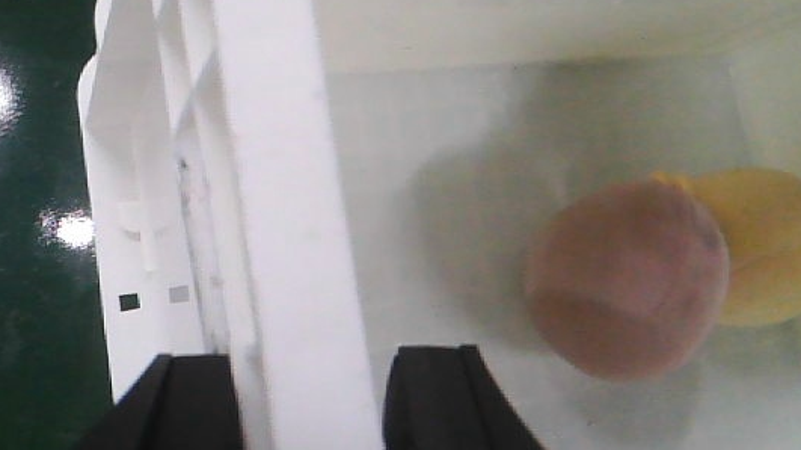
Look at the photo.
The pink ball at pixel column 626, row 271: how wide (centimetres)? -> 8.1 cm
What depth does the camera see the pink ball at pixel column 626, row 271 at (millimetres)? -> 284 mm
